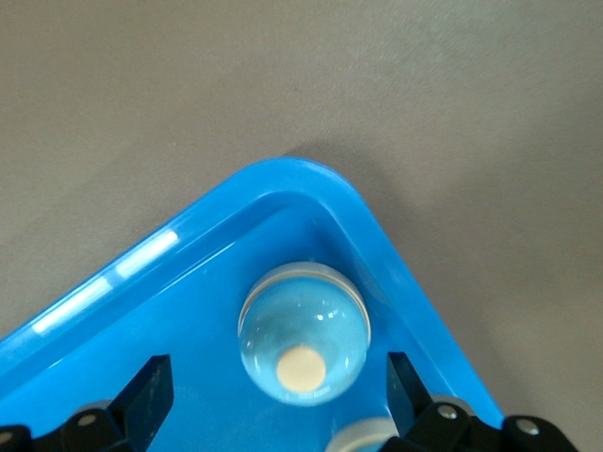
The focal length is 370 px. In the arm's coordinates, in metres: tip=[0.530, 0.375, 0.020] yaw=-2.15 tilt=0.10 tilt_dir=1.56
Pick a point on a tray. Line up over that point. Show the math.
Tray: pixel (171, 297)
Where the gripper would land: (279, 360)
Error right in the image ≈ -0.059 m
Error up in the image ≈ 0.020 m
Image right, in the arm's axes = (cos(yaw), sin(yaw)) = (cos(-2.15), sin(-2.15)) = (-0.547, -0.837)
Image up, in the arm's axes = (-sin(yaw), cos(yaw)) = (0.837, -0.547)
Move = error right × image right + error up × image up = -0.059 × (-0.547, -0.837) + 0.020 × (0.837, -0.547) = (0.049, 0.038) m
Goal = tip + move = (0.530, 0.375) + (0.049, 0.038) = (0.579, 0.413) m
Length of the move = √(0.049² + 0.038²) = 0.062 m
Lined up before moving (within 0.02 m)? 0.062 ≥ 0.02, so no
